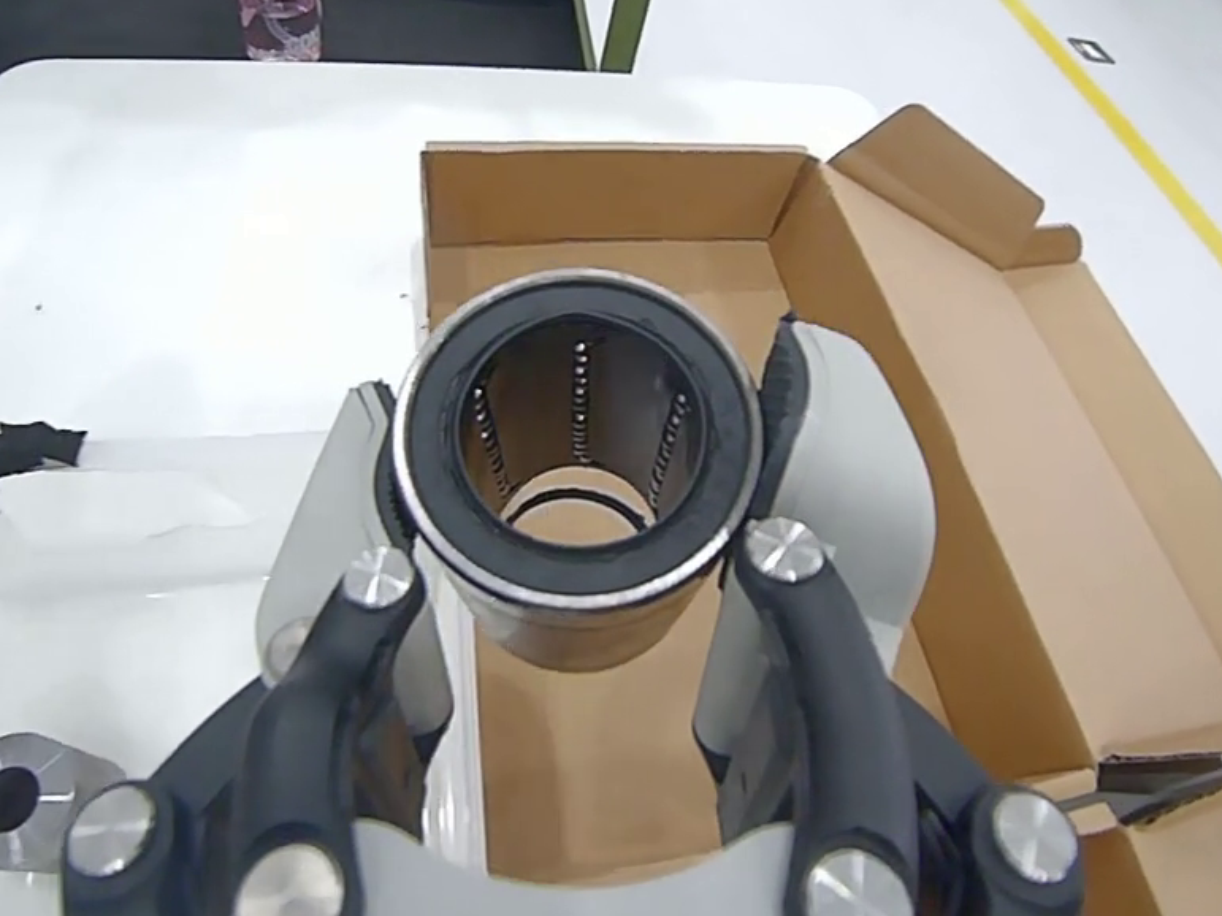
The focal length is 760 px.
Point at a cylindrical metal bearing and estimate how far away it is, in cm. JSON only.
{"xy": [595, 371], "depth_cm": 12.4}
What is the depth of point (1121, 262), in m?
1.545
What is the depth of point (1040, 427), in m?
0.398
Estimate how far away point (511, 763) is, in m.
0.287
